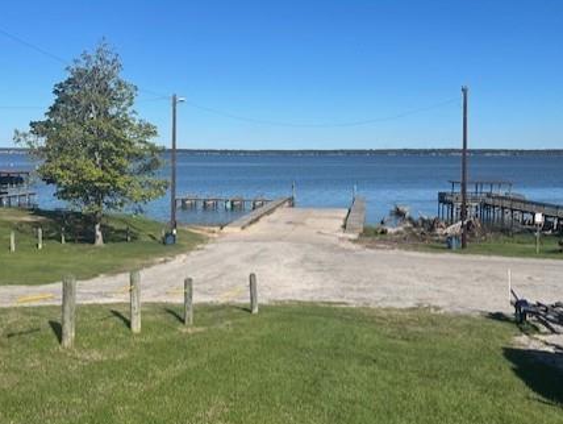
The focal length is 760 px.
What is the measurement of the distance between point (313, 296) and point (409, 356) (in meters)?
9.33

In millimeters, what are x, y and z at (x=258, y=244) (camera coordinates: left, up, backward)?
(1110, -1551, -36623)

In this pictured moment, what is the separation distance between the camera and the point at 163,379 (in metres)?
8.67

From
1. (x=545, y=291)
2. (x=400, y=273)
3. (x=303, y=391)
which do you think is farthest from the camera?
(x=400, y=273)

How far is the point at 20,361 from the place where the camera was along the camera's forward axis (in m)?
8.89

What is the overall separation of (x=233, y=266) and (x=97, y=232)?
893 centimetres

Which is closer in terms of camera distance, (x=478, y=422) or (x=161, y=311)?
(x=478, y=422)

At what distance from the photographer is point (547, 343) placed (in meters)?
14.0

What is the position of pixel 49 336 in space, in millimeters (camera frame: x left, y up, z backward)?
(3213, -1721, -10422)

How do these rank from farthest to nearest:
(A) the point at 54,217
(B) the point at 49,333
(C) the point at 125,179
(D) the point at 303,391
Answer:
(A) the point at 54,217 → (C) the point at 125,179 → (B) the point at 49,333 → (D) the point at 303,391

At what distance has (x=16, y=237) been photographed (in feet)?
110

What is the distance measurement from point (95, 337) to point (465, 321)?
8.40m

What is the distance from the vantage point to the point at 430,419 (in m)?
7.73

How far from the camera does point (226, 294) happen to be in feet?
66.9

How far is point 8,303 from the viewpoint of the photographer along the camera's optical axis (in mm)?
16519

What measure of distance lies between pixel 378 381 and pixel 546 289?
1460 centimetres

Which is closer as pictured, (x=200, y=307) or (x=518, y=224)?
(x=200, y=307)

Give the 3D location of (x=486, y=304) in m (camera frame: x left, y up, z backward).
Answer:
(-5.09, -2.32, -19.23)

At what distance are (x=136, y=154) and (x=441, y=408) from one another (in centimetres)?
2801

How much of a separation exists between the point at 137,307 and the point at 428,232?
35.2 meters

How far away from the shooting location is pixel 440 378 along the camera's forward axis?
31.9ft

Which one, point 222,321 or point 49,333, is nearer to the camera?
point 49,333

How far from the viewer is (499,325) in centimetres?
1572
